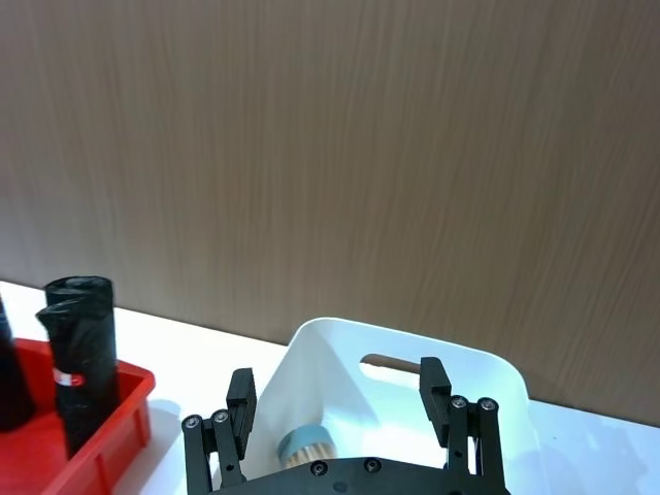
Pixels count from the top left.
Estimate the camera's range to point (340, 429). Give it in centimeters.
Depth: 41.4 cm.

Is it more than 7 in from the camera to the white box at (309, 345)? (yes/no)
Yes.

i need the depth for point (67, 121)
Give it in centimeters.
Maybe 46.3 cm.

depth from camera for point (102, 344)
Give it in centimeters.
It's 32.1 cm away.

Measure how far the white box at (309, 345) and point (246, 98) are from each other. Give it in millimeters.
Somewhere around 252 mm.

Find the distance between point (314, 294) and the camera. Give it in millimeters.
That's 485 mm.

